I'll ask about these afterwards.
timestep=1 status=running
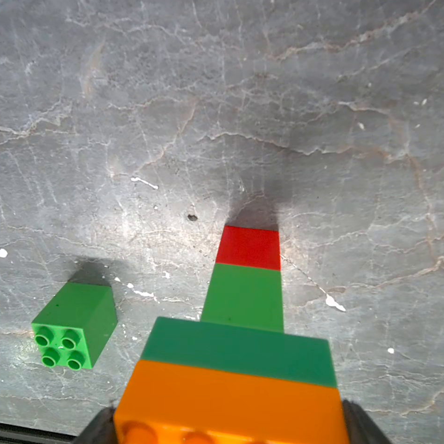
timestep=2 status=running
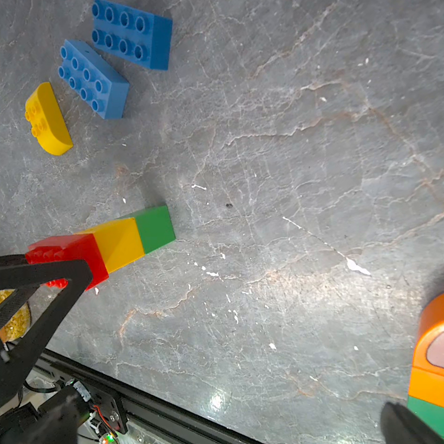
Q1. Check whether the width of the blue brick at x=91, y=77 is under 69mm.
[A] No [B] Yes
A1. B

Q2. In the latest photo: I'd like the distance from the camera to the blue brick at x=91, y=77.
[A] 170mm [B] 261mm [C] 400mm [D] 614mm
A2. B

